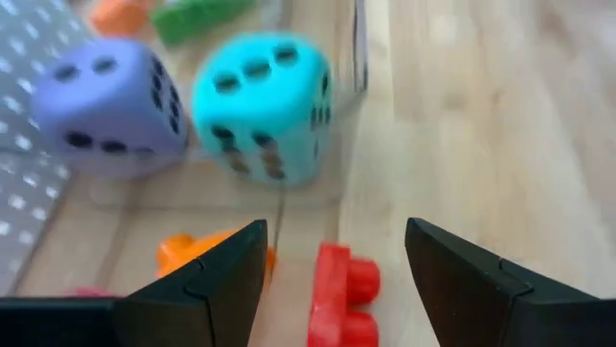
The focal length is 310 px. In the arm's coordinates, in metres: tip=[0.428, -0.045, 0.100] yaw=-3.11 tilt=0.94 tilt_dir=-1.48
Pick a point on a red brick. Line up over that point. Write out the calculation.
Red brick: pixel (343, 295)
Where the gripper would land: (341, 288)
Offset right in the picture ≈ 0.001 m
Offset up in the picture ≈ -0.004 m
Picture right, in the arm's axes = (cos(yaw), sin(yaw)) = (cos(-3.11), sin(-3.11)) = (-1.000, -0.032)
Picture up, in the arm's axes = (-sin(yaw), cos(yaw)) = (0.032, -1.000)
Move = offset right × picture right + offset up × picture up = 0.001 × (-1.000, -0.032) + (-0.004) × (0.032, -1.000) = (-0.001, 0.004) m
New position = tip + move = (0.428, -0.045) + (-0.001, 0.004) = (0.427, -0.041) m
Length of the move = √((-0.001)² + 0.004²) = 0.004 m
Lined up before moving (within 0.02 m)? 0.004 < 0.02, so yes
